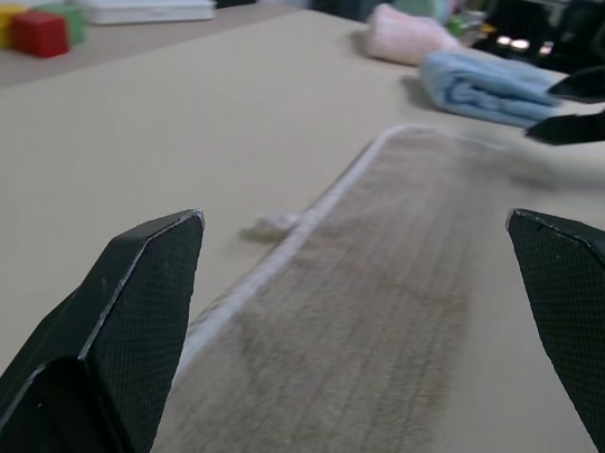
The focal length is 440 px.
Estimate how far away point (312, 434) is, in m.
0.164
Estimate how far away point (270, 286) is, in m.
0.228
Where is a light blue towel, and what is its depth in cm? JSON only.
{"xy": [489, 90], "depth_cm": 50.0}
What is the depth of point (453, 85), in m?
0.498
